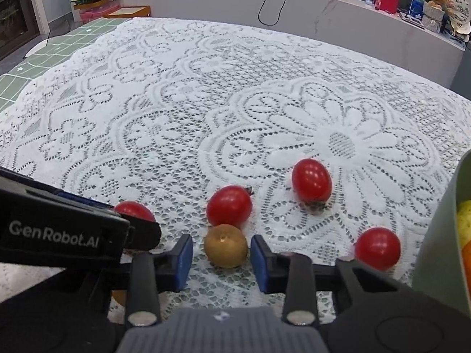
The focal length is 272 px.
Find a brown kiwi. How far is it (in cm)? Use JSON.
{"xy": [225, 246], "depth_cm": 15.0}
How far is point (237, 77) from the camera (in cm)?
31.5
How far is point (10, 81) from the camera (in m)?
0.352
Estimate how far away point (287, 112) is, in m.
0.269
